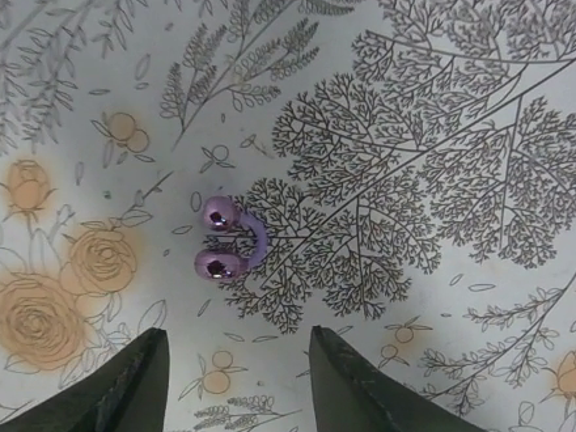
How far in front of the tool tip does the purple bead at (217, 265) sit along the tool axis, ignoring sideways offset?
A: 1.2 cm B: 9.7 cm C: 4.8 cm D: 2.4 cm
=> C
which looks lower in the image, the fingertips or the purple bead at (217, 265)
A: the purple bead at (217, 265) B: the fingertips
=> B
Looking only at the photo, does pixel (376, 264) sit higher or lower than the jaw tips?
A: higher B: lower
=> A
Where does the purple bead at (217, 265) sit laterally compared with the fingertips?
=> Left: 0.7 cm.
